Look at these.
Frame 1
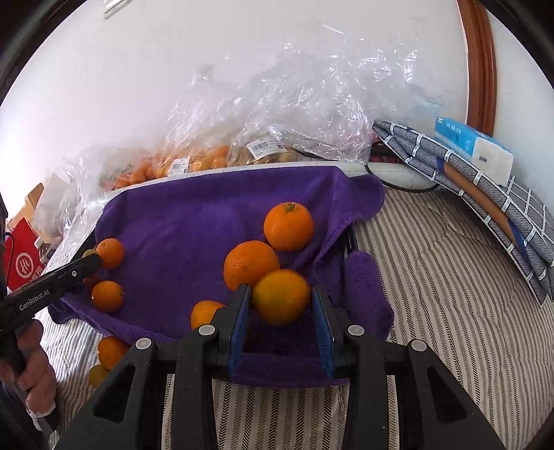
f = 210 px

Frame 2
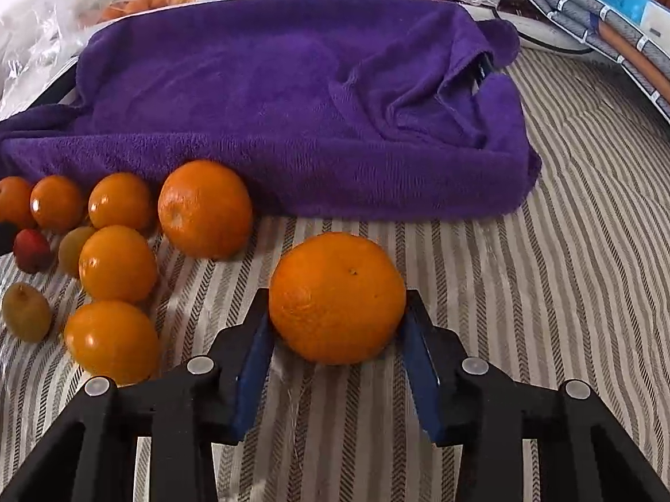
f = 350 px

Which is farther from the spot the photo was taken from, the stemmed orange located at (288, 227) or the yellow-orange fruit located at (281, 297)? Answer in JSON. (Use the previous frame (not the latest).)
{"estimate": "stemmed orange"}
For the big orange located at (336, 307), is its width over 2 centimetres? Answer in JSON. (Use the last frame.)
{"estimate": true}
